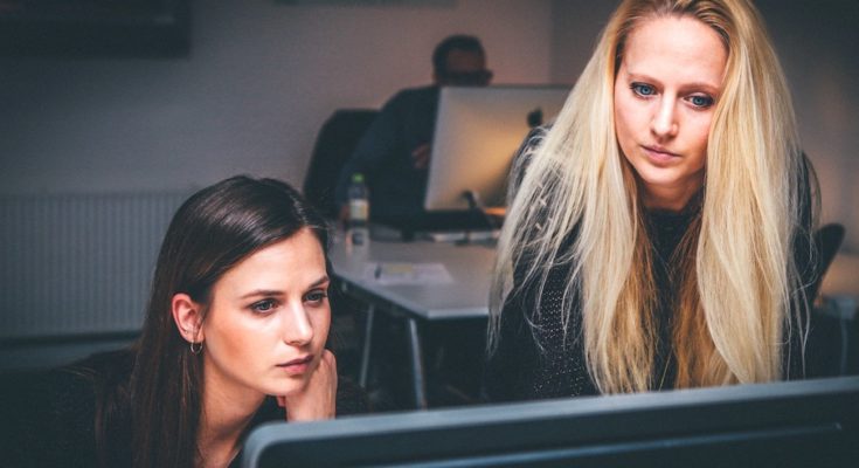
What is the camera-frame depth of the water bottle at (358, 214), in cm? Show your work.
Edge pixels: (359, 173), (357, 246)
True span across the line of sight: about 24.9 cm
Span in the image = sqrt((359 - 357)^2 + (246 - 173)^2) = 73 px
Focal length: about 970 px
Distance from the camera = focal length * true span / span in the image = 970 * 24.9 / 73 = 330.9 cm
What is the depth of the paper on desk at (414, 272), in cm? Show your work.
Edge pixels: (364, 274), (451, 274)
True span across the line of sight: about 23.9 cm
Span in the image = 451 - 364 = 87 px
Distance from the camera = focal length * true span / span in the image = 970 * 23.9 / 87 = 266.5 cm
